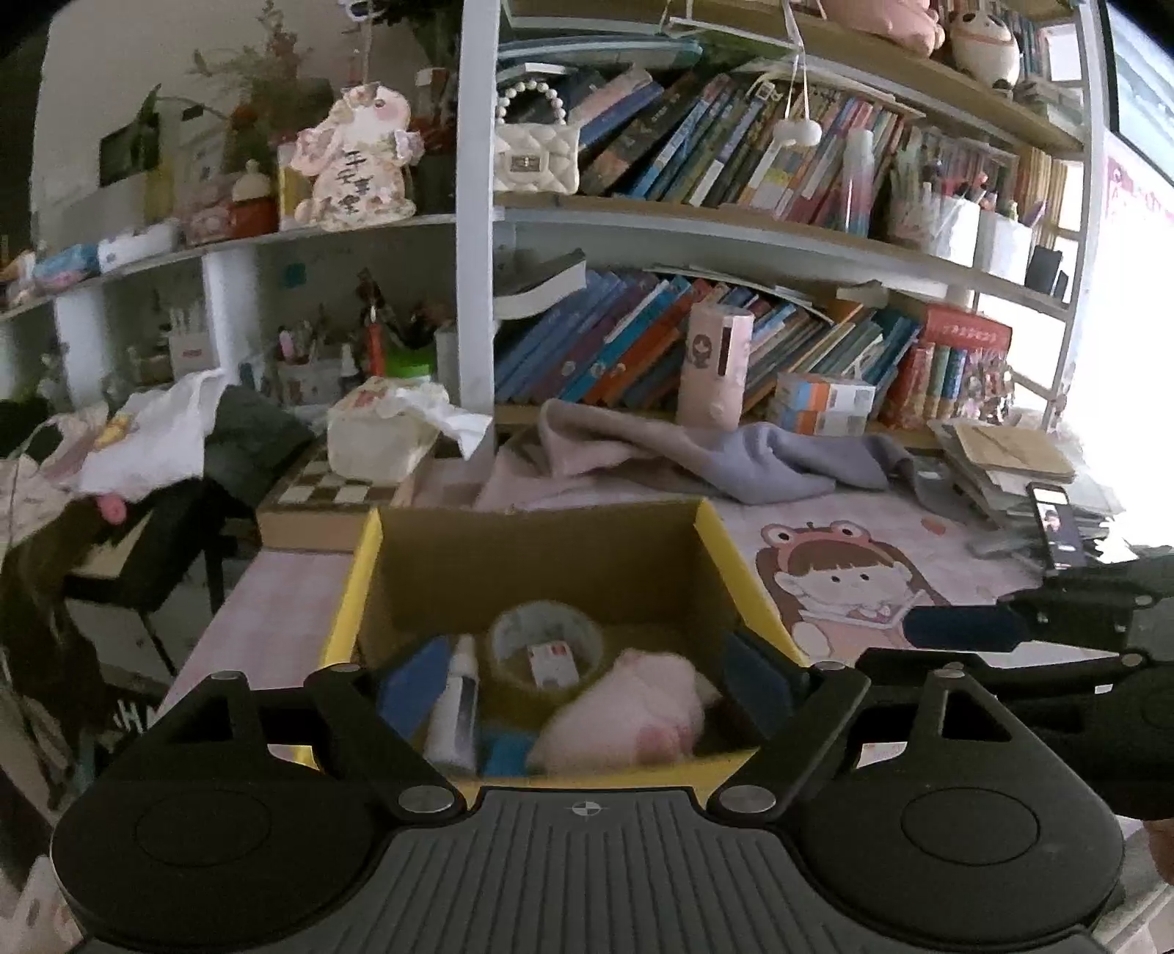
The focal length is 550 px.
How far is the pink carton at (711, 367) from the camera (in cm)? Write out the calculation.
Actual size ≈ 8.6 cm
Opposite edges: (682, 363), (747, 373)
Size in the image = √((747 − 682)² + (373 − 363)²) = 66 px
Depth = focal length × actual size ÷ size in the image = 550 × 8.6 ÷ 66 = 71.7 cm
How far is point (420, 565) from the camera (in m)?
0.388
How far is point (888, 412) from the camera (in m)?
0.805
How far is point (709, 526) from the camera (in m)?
0.380
